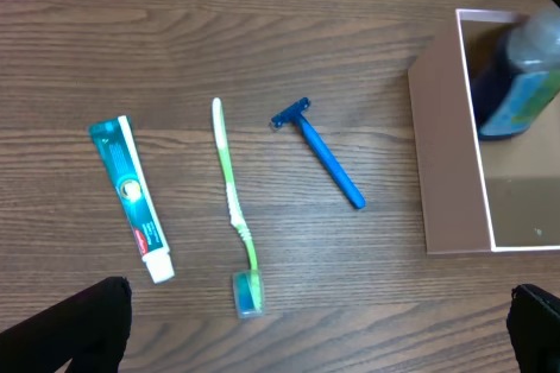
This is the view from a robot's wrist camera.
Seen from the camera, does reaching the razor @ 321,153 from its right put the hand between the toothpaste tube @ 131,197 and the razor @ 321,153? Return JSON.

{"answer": "no"}

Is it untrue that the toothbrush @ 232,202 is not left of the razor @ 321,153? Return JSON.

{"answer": "yes"}

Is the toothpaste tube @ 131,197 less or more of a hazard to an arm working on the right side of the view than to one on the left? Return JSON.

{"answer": "less"}

